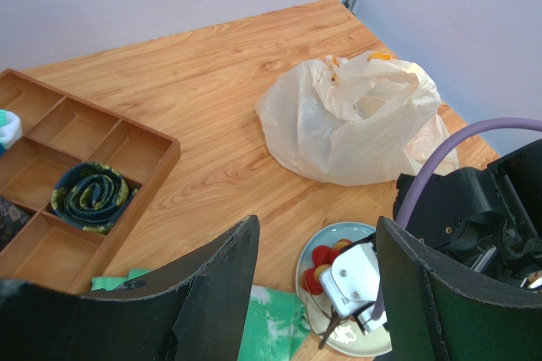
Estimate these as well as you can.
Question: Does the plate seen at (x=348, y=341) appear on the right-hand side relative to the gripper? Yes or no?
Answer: yes

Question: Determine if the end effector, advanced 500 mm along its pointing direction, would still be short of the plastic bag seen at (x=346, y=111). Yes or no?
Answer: no

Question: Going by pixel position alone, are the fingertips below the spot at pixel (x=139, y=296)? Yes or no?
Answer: no

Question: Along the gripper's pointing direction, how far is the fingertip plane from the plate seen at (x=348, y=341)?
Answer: around 4.4 cm

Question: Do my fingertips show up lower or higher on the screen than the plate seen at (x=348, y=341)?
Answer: higher

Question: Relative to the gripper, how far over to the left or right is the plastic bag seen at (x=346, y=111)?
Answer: right 3.4 cm

